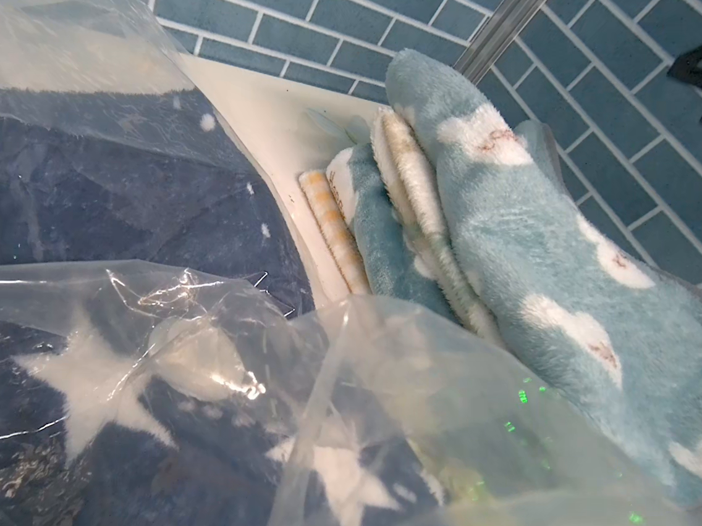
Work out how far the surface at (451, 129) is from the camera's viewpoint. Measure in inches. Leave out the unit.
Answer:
13.1
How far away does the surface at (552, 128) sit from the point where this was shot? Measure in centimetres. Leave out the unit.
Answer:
65.4
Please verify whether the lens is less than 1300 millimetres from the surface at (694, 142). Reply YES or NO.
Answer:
YES
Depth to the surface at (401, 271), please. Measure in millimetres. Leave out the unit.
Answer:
334
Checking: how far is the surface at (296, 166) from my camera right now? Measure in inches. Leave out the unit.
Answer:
17.2
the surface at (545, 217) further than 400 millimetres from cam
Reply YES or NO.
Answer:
NO
